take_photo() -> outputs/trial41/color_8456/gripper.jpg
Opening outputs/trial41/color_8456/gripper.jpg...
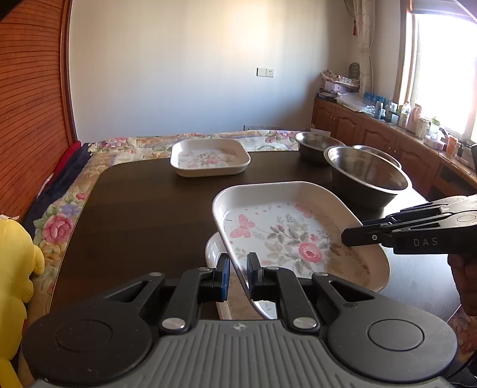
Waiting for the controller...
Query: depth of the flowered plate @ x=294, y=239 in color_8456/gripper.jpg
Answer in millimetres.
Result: 191 millimeters
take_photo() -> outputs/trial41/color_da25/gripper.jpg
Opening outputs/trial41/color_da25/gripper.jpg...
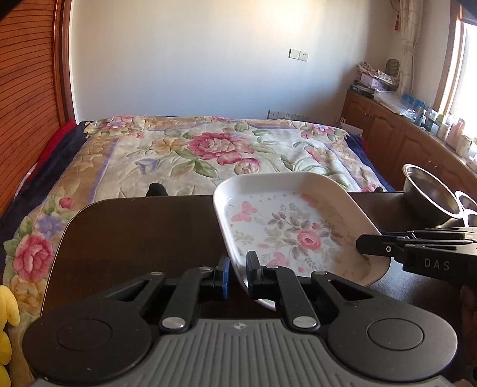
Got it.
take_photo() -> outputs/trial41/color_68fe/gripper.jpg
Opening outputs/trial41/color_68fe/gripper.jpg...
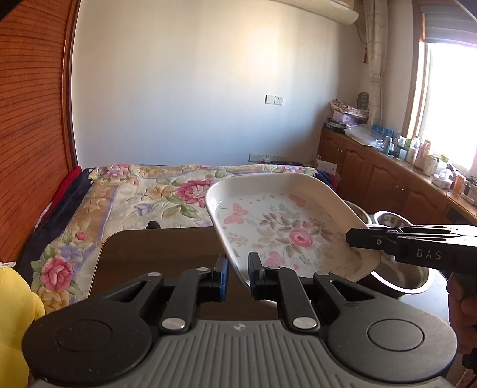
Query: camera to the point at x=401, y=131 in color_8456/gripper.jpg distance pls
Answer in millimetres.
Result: 1196 millimeters
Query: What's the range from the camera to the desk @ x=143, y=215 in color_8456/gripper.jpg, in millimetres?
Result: 284 millimeters
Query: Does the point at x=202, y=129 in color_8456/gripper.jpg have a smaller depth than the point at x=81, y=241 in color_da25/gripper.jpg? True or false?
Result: false
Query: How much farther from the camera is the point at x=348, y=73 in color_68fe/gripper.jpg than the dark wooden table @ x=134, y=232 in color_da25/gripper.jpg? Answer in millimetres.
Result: 1627 millimeters
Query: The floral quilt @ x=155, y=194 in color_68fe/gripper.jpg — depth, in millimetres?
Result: 996 millimeters
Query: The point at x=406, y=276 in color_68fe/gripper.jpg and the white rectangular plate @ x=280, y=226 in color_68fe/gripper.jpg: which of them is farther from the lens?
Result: the point at x=406, y=276 in color_68fe/gripper.jpg
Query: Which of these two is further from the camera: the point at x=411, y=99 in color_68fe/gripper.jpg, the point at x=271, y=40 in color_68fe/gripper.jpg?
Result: the point at x=271, y=40 in color_68fe/gripper.jpg
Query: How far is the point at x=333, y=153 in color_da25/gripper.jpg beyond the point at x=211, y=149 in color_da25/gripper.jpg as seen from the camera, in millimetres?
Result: 142 millimeters
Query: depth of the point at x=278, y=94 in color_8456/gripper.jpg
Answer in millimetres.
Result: 1960 millimeters
